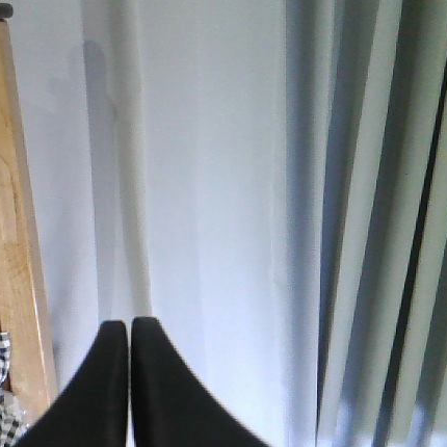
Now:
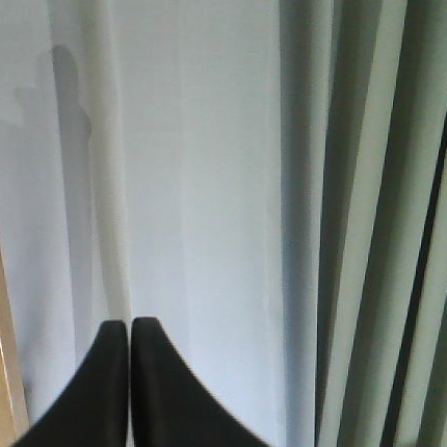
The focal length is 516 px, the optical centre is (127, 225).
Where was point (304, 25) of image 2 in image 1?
[309, 23]
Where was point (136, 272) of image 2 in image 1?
[155, 244]
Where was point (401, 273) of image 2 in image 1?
[397, 252]
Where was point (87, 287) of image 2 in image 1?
[111, 259]
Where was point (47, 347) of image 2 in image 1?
[73, 312]
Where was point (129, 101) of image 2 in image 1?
[152, 90]
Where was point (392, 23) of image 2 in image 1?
[389, 22]
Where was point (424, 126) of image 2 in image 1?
[419, 115]
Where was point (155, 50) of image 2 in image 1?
[175, 45]
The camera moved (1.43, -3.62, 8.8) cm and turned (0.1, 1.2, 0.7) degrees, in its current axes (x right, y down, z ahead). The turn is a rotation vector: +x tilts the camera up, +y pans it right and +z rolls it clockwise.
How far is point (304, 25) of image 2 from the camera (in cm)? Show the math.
Same point in image 1: (309, 23)
Lens distortion: small
Without the rotation = (309, 23) rotated by (-0.1, -1.2, -0.7) degrees = (294, 23)
Shift in x = 294 - 304 = -10 px
Pixels from centre = 294 - 127 = 167 px
Depth = (focal length · move right - pixels from centre · move ahead) / shift = (516 · 1.43 - 167 · 8.8) / (-10) = (737.88 - 1469.6) / (-10) = -731.72 / (-10) = 73.2 cm
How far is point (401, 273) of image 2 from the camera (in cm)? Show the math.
Same point in image 1: (397, 252)
Lens distortion: small
Without the rotation = (397, 252) rotated by (-0.1, -1.2, -0.7) degrees = (384, 249)
Shift in y = 249 - 273 = -24 px
Pixels from centre = 249 - 225 = 24 px
Depth = (focal length · move down - pixels from centre · move ahead) / shift = (516 · (-3.62) - 24 · 8.8) / (-24) = (-1867.92 - 211.2) / (-24) = -2079.12 / (-24) = 86.6 cm
